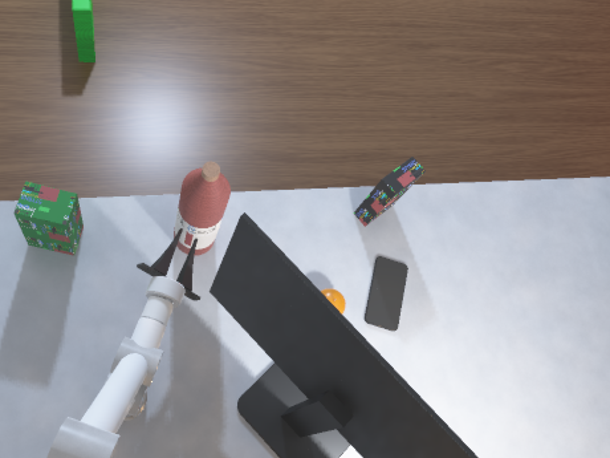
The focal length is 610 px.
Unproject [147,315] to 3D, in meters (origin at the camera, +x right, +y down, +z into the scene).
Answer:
(-0.268, 0.147, 1.021)

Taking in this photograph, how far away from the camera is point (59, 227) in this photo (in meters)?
1.07

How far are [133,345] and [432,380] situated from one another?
25.85 inches

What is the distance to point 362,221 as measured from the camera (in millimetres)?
1397

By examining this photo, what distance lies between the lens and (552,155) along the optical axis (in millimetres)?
2510

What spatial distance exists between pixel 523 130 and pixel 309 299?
6.563ft

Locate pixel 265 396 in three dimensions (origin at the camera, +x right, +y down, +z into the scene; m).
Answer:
(-0.078, 0.331, 1.193)

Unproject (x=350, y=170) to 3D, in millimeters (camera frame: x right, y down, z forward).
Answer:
(166, -213, 2237)

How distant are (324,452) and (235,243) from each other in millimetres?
545

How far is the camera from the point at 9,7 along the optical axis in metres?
2.12

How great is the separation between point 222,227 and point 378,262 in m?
0.36

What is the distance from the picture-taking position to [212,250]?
128.8 cm

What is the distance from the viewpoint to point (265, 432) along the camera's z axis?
116.7cm

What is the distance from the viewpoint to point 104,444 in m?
0.72

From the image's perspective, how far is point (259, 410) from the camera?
3.868 feet

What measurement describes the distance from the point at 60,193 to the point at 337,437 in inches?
27.81

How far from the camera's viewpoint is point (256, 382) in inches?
47.15
